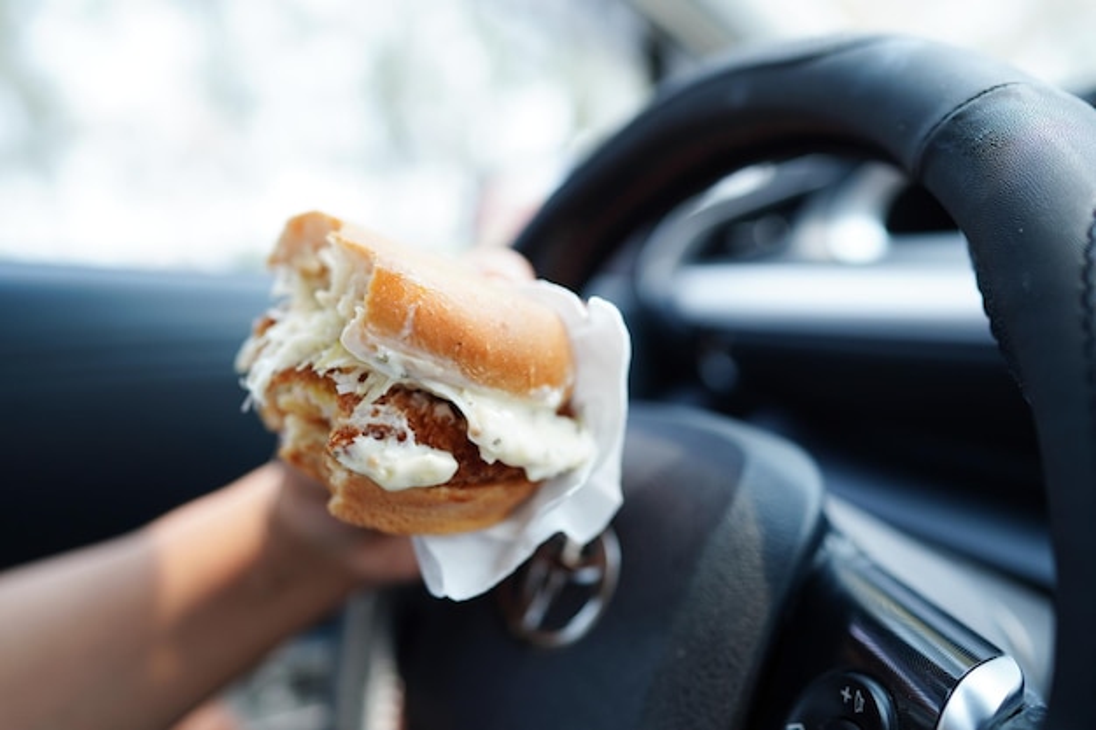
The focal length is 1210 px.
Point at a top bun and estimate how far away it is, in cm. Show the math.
Position in the image: (436, 314)
Opposite edges: (282, 237), (573, 377)
Size in pixels = √((573 - 282)² + (377 - 237)²) = 323 px
True size ≈ 9.0 cm
Distance from the camera = focal length · true size / size in pixels = 1210 · 9.0 / 323 = 33.7 cm
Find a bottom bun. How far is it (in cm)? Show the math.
Position in the image: (401, 503)
Opposite edges: (279, 454), (503, 519)
Size in pixels = √((503 - 279)² + (519 - 454)²) = 233 px
True size ≈ 7.0 cm
Distance from the camera = focal length · true size / size in pixels = 1210 · 7.0 / 233 = 36.4 cm
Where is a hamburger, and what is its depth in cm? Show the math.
Position in the image: (412, 380)
Opposite edges: (275, 289), (559, 475)
Size in pixels = √((559 - 275)² + (475 - 289)²) = 339 px
True size ≈ 9.8 cm
Distance from the camera = focal length · true size / size in pixels = 1210 · 9.8 / 339 = 35.0 cm
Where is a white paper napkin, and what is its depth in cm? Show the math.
Position in the image: (568, 491)
Opposite edges: (463, 599), (624, 326)
Size in pixels = √((624 - 463)² + (599 - 326)²) = 317 px
True size ≈ 10.1 cm
Distance from the camera = focal length · true size / size in pixels = 1210 · 10.1 / 317 = 38.6 cm
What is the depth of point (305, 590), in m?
0.477
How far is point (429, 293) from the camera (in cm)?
33.0
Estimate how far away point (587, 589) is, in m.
0.436
